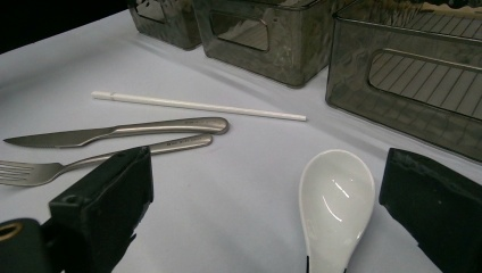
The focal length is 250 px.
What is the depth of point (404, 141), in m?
0.181
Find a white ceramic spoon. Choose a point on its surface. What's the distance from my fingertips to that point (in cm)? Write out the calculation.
Where the fingertips would meet: pixel (260, 151), depth ≈ 11.2 cm
White ceramic spoon: pixel (337, 199), depth ≈ 14.4 cm
Ahead = object depth − fingertip depth = 14.4 − 11.2 = 3.2 cm
Right of the fingertips ≈ 4.7 cm
Down from the fingertips ≈ 3.0 cm
Straight-line distance = √(ahead² + right² + down²) = √(3.2² + 4.7² + 3.0²) = 6.4 cm
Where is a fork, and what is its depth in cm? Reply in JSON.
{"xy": [68, 165], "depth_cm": 21.0}
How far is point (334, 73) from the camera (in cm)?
19.8
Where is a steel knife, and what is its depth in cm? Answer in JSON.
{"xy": [114, 132], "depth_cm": 23.0}
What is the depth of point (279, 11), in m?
0.204
